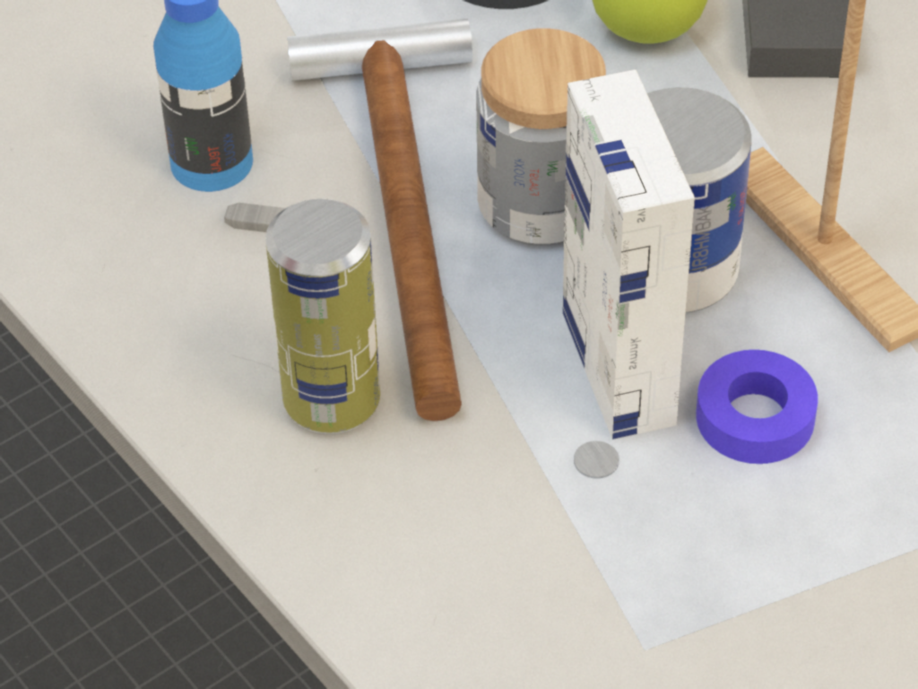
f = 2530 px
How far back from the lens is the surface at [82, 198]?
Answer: Roughly 148 centimetres.
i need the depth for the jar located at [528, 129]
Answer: Roughly 138 centimetres.
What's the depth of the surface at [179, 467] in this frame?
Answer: Roughly 134 centimetres.
